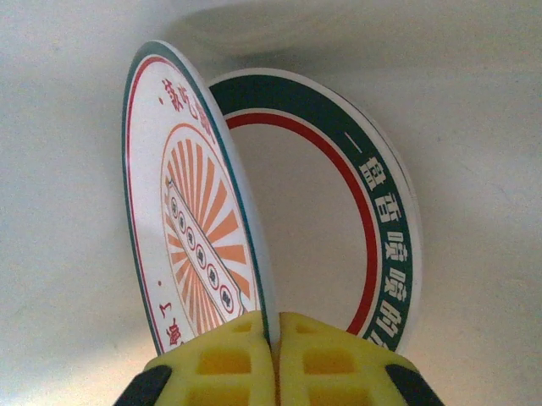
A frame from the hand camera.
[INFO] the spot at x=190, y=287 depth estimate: 166 mm.
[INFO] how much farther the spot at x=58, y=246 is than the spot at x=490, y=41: 69 mm.
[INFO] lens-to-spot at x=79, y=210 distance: 204 mm.
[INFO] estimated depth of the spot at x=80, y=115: 193 mm.
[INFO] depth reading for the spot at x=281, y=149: 171 mm.
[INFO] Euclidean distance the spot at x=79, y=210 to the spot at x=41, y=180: 27 mm.
